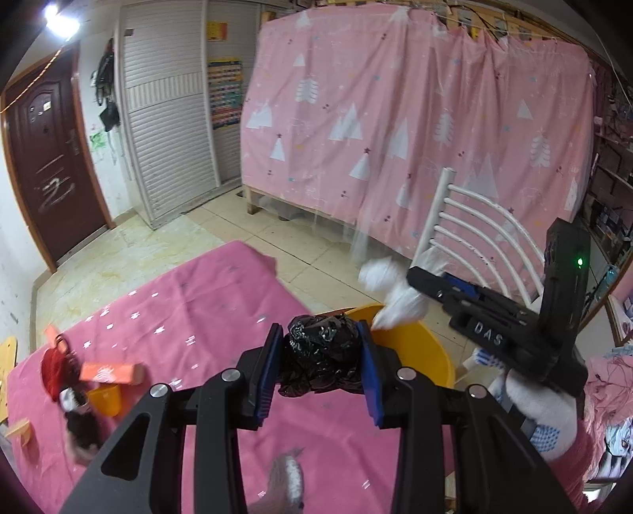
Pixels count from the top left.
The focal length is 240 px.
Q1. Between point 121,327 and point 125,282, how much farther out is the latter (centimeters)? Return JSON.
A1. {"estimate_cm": 103.9}

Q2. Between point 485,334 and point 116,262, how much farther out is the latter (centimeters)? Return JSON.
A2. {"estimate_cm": 129.0}

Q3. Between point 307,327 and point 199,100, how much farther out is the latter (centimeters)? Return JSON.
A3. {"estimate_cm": 134.2}

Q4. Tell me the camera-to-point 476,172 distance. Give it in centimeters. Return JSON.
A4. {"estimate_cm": 87.2}

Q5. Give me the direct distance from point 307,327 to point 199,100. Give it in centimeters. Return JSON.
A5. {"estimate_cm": 216.9}

